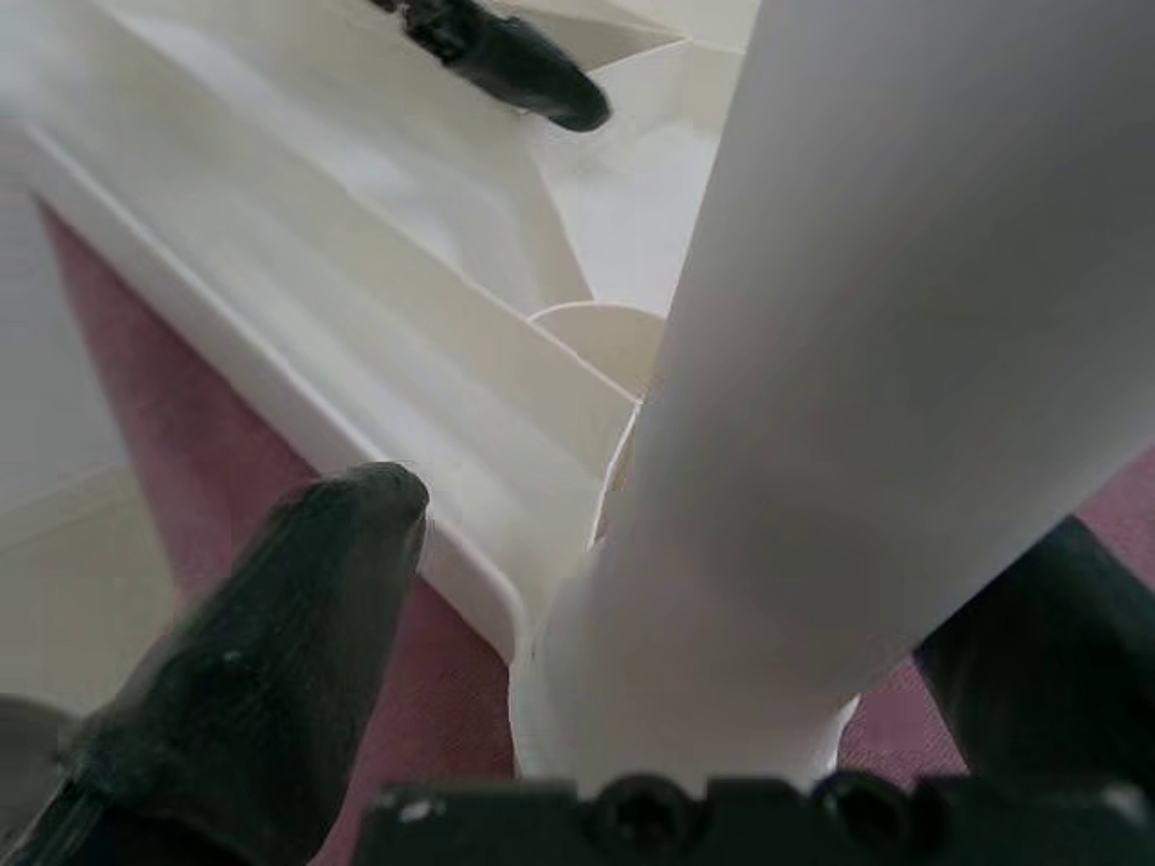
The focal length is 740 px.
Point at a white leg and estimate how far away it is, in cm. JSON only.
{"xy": [908, 361], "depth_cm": 5.4}
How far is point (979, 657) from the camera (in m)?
0.075
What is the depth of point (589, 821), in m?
0.050
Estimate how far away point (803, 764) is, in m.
0.093
